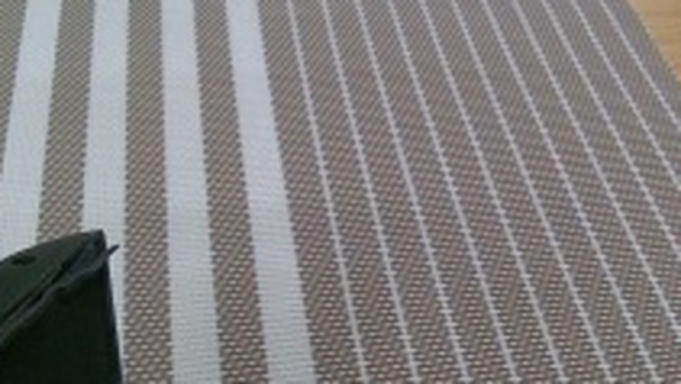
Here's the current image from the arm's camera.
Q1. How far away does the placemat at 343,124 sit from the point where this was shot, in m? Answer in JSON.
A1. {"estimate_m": 0.227}

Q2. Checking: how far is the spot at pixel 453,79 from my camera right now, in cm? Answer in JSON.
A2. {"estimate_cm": 24.6}

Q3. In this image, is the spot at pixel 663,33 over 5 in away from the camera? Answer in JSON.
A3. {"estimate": true}

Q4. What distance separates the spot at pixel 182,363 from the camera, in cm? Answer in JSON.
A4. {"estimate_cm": 17.2}

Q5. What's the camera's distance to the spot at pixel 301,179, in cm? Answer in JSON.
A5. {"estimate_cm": 21.1}

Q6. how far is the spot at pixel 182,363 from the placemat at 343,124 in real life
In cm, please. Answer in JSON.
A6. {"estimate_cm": 9.3}

